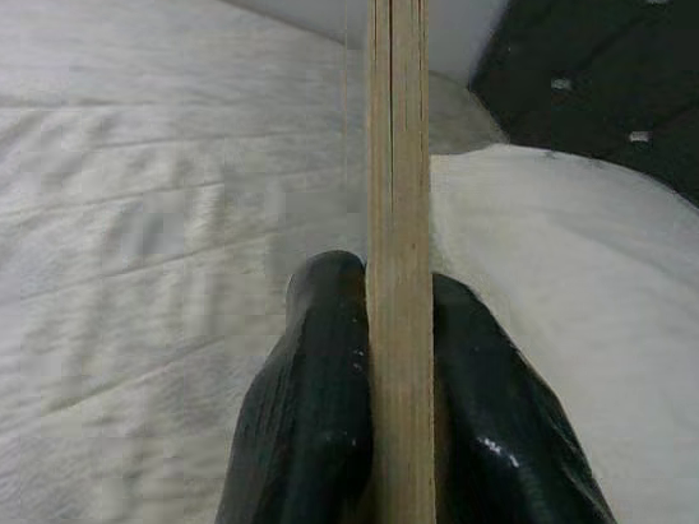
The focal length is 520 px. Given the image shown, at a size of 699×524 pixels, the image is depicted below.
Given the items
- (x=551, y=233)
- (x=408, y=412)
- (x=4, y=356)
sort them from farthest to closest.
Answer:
(x=551, y=233)
(x=4, y=356)
(x=408, y=412)

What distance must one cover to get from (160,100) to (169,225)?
29.7 centimetres

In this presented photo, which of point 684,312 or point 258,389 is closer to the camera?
point 258,389

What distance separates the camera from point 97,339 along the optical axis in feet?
1.238

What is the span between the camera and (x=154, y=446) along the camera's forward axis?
1.083 ft

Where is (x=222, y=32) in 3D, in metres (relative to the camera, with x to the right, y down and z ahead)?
(-0.265, -0.479, 1.067)

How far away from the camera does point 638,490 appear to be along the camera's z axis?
1.071 feet

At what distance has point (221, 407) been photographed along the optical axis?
0.369m

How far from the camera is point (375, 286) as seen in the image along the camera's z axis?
2.64 inches

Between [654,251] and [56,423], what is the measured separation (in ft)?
1.633

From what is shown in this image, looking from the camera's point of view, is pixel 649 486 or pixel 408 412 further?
pixel 649 486

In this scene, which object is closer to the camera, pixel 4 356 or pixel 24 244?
pixel 4 356

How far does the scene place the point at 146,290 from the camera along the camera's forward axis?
43.2 cm

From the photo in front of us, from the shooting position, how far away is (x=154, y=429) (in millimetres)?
340

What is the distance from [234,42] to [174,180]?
58.2cm

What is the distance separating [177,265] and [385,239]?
17.00 inches

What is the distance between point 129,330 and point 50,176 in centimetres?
21.7

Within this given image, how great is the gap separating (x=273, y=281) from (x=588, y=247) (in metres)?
0.300

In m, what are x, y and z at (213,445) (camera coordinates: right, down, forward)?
(-0.090, 0.121, 0.344)

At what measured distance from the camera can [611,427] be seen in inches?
14.13

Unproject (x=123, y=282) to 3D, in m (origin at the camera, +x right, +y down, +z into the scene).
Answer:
(-0.188, 0.017, 0.429)

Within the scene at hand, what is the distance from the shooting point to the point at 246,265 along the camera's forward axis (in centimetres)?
50.4

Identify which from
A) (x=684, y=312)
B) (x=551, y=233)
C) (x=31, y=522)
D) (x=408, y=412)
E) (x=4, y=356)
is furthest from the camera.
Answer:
(x=551, y=233)
